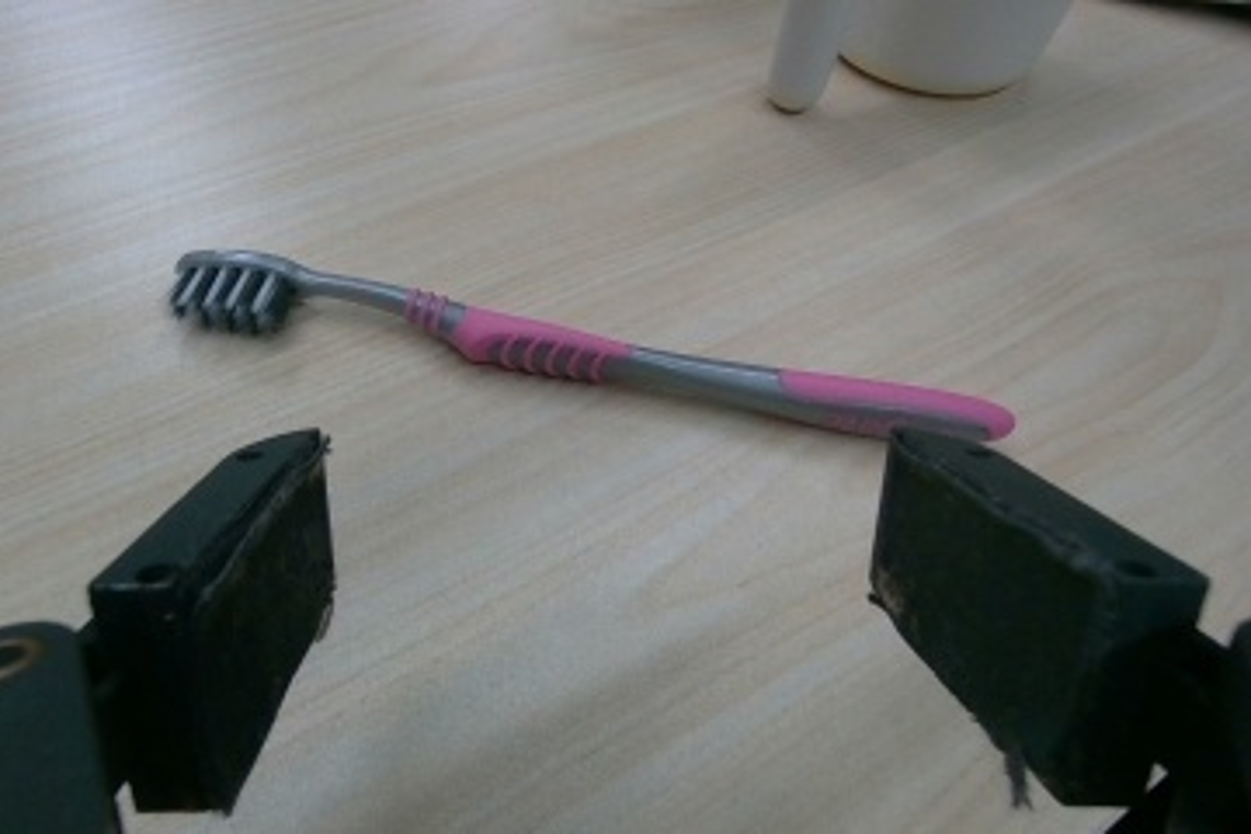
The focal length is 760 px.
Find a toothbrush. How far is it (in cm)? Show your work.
Pixel: (234, 286)
Edge pixels: (177, 279), (1013, 419)
Apparent size = sqrt((1013 - 177)^2 + (419 - 279)^2) = 848 px
Physical size ≈ 18.9 cm
Depth = focal length * physical size / apparent size = 760 * 18.9 / 848 = 16.9 cm
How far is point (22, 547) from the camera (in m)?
0.138
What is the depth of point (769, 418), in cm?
16.3
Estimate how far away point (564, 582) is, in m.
0.138
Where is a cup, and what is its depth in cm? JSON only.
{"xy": [946, 46], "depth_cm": 22.7}
